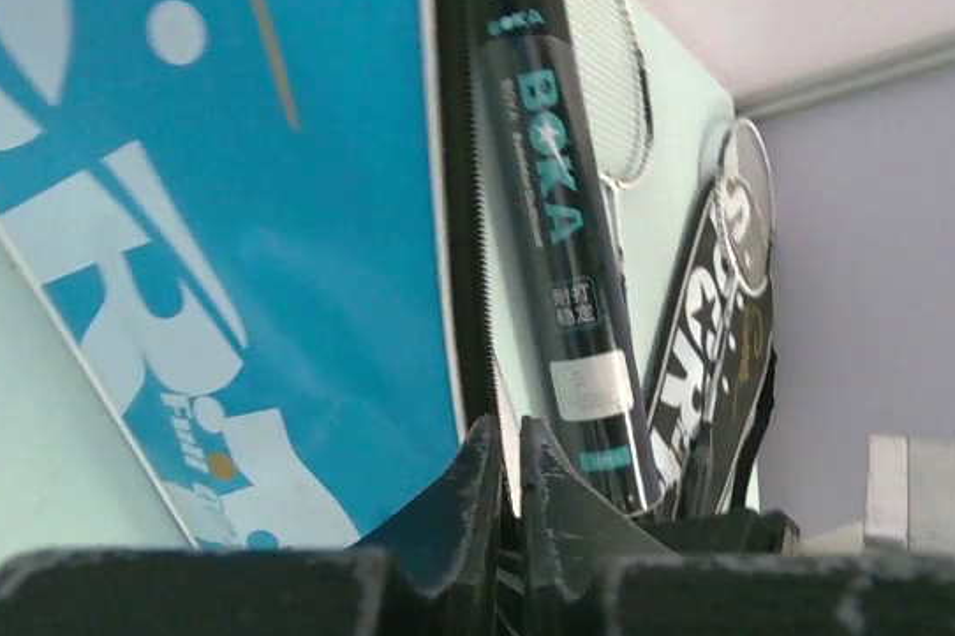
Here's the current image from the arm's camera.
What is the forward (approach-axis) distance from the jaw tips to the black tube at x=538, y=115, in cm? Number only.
33.5
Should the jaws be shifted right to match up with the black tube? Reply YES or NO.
YES.
